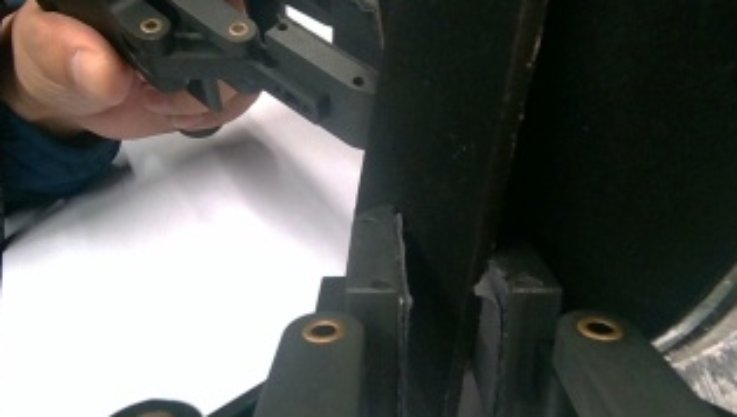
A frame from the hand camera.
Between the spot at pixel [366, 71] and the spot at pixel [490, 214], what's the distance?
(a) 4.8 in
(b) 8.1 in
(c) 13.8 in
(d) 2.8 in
d
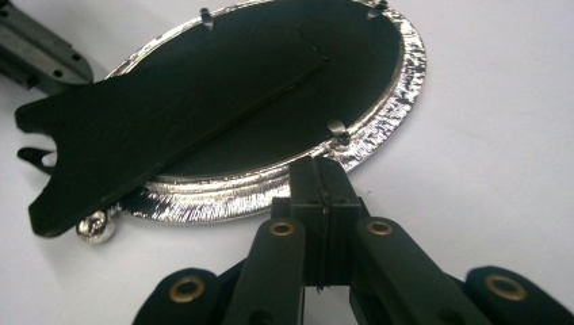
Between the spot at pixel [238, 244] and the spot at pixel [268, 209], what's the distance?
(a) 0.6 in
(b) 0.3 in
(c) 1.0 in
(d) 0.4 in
c
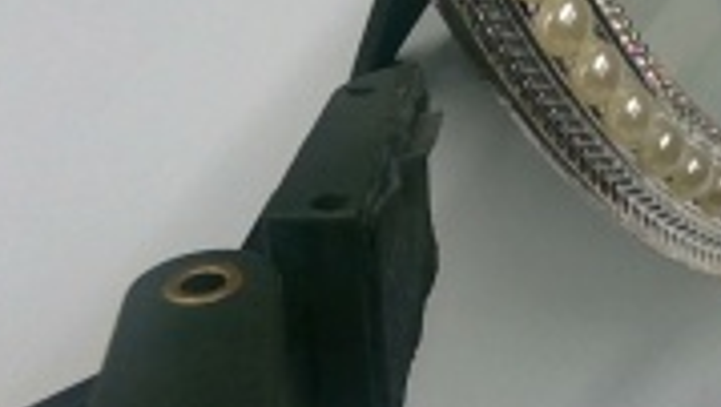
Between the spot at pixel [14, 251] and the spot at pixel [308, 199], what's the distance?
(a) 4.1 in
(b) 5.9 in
b
